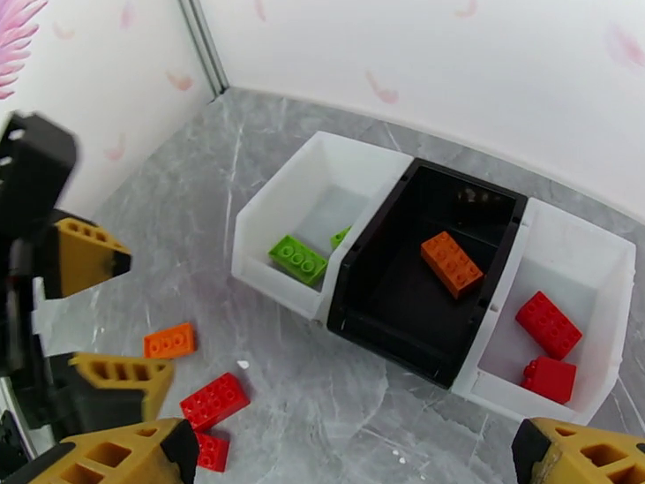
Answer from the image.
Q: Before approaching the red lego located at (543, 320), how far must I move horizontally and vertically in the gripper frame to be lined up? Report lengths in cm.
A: 17.2 cm right, 10.0 cm down
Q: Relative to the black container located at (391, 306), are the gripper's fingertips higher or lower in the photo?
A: Lower
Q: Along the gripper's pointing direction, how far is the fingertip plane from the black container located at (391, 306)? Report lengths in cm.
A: About 24.0 cm
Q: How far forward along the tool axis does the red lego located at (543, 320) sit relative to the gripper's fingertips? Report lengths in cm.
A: About 18.6 cm
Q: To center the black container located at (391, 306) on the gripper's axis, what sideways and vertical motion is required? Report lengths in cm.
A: 3.6 cm right, 11.7 cm down
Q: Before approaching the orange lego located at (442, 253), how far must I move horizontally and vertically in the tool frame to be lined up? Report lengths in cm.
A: 8.6 cm right, 7.0 cm down
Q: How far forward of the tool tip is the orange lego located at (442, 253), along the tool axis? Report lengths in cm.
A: About 26.3 cm
